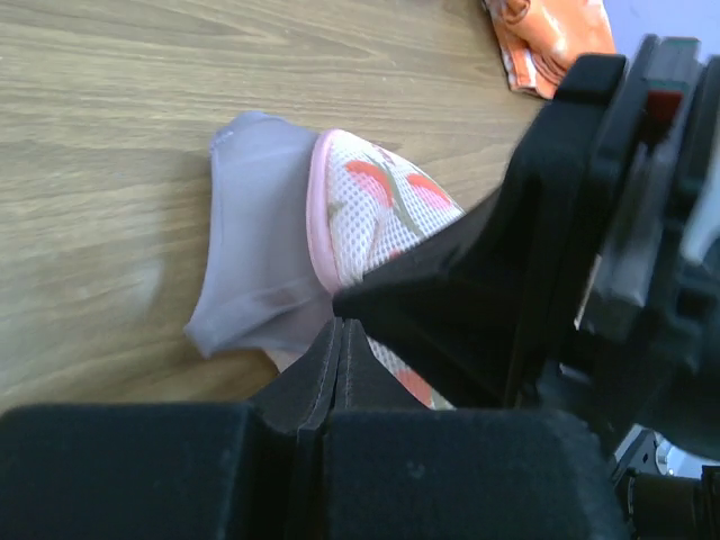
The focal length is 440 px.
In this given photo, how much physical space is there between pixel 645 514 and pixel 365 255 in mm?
408

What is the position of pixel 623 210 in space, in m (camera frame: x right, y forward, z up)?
(0.044, 0.073, 0.011)

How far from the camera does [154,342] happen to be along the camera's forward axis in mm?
193

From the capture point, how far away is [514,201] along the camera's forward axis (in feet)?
0.27

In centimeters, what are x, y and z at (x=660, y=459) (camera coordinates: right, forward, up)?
(33.7, 49.3, -20.8)

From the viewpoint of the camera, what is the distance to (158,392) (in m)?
0.19

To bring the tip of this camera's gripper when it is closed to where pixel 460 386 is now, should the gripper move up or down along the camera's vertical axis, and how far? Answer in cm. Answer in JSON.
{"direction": "down", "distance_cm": 1.8}

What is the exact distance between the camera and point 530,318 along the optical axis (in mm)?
95

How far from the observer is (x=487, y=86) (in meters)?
0.43

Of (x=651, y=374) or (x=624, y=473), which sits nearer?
(x=651, y=374)

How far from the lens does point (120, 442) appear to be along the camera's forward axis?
0.03m

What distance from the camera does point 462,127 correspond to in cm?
38.8

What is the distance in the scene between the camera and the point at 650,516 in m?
0.39

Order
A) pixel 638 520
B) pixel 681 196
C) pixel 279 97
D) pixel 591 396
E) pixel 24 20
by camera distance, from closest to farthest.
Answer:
pixel 681 196 → pixel 591 396 → pixel 24 20 → pixel 279 97 → pixel 638 520

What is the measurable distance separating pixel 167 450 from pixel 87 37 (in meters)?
0.24

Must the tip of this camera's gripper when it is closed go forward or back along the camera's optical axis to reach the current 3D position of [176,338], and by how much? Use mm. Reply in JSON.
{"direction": "forward", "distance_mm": 49}

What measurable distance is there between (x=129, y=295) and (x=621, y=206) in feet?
0.61

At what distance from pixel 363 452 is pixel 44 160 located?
0.21 meters

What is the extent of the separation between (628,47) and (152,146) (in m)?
0.64

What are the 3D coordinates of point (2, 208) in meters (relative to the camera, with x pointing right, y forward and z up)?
(-0.139, 0.168, 0.026)

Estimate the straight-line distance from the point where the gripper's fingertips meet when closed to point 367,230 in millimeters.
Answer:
45

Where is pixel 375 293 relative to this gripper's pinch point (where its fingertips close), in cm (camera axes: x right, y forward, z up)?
(1.0, -0.2, 1.3)

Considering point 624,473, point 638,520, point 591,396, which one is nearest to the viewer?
point 591,396

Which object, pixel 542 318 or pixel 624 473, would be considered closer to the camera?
pixel 542 318

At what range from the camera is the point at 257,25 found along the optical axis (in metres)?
0.27

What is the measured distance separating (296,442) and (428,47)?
0.40m

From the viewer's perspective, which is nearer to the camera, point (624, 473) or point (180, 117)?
point (180, 117)
